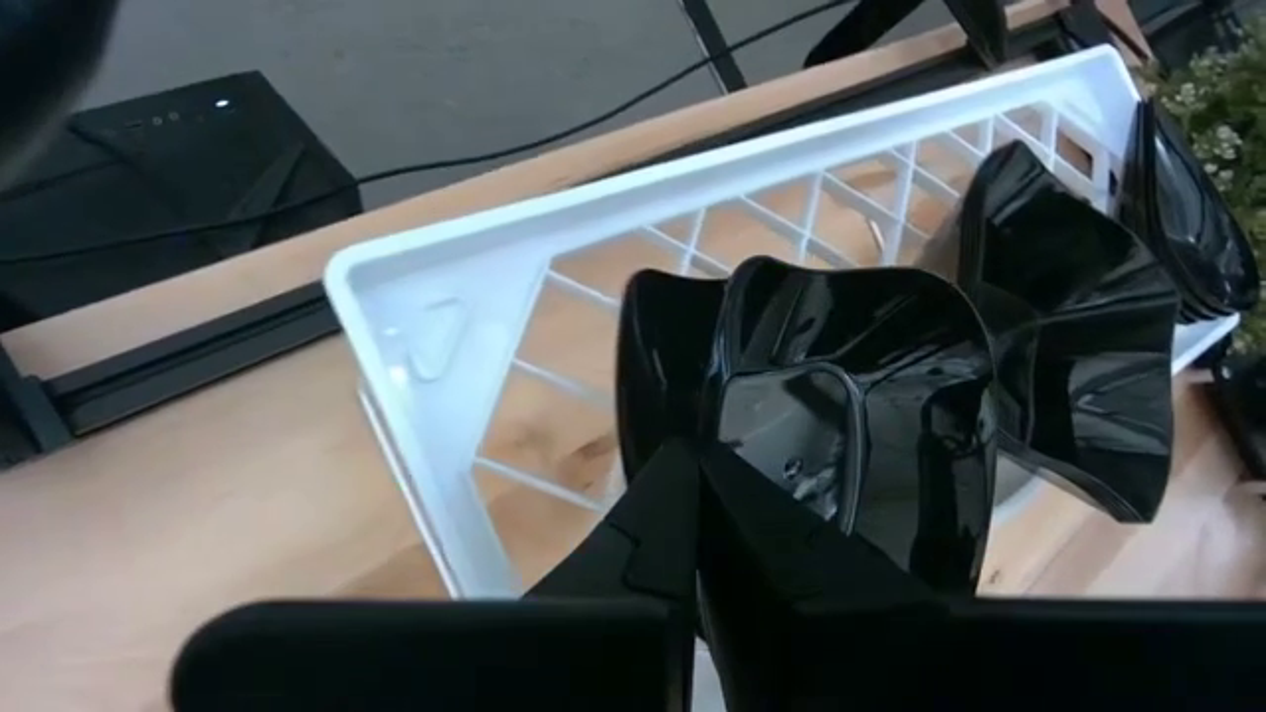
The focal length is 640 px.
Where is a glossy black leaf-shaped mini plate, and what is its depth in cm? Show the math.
Location: (1065, 283)
Endpoints: (940, 237), (1171, 426)
Apparent span = √((1171 - 940)² + (426 - 237)²) = 298 px
Real span ≈ 9.1 cm
Distance = focal length · real span / apparent span = 640 · 9.1 / 298 = 19.5 cm
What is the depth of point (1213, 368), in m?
0.531
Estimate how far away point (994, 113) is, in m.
0.255
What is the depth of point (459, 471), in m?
0.143
